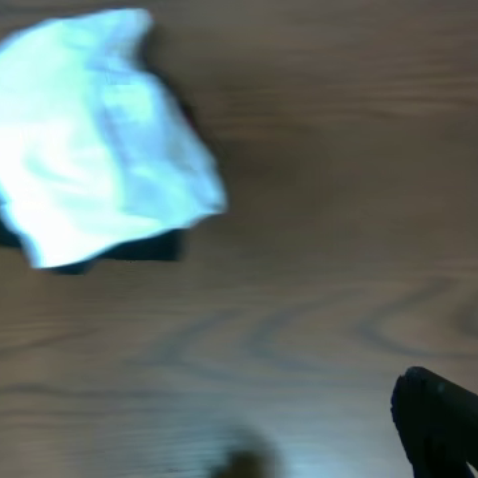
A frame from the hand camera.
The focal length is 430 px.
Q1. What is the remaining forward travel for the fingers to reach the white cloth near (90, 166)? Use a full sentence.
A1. The remaining forward travel before the fingers are even with the white cloth near (90, 166) is 275mm.

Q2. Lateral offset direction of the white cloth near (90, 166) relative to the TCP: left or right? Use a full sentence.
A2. Aligning the TCP with the white cloth near (90, 166) requires a shift to the left.

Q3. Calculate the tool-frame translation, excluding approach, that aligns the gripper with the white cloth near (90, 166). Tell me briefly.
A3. The gripper should go 84mm left and 30mm down.

